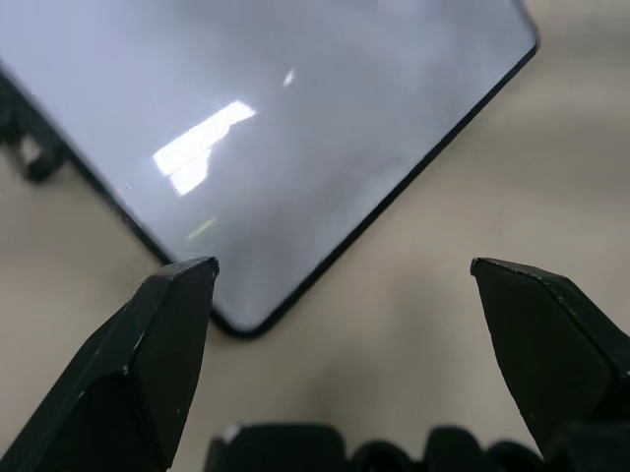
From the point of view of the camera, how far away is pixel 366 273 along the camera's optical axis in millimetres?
165

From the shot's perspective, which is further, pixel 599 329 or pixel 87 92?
pixel 87 92

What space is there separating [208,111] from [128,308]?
0.342 feet

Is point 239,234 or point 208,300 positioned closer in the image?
point 208,300

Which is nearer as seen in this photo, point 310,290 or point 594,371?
point 594,371

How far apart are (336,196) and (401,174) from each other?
0.129ft

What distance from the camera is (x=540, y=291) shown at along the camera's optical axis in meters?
0.07

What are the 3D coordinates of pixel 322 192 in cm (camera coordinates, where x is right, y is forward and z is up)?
(0.3, 17.0, 2.0)

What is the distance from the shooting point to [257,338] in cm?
14.9

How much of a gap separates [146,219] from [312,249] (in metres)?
0.07

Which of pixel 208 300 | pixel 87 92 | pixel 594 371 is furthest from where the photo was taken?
pixel 87 92

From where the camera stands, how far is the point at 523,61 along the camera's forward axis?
0.25 meters

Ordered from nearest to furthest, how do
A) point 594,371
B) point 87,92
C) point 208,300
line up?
point 594,371 → point 208,300 → point 87,92

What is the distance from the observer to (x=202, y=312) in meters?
0.09

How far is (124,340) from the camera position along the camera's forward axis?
0.203 feet

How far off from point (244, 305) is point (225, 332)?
1.2cm

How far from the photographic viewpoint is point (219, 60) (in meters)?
0.16

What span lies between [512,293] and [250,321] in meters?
0.09

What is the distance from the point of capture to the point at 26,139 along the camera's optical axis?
4.92 inches

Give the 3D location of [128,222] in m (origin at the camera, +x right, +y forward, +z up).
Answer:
(-0.065, 0.135, 0.005)

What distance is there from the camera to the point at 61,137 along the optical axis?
0.424 ft

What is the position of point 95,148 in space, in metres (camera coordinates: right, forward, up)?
(-0.076, 0.134, 0.031)
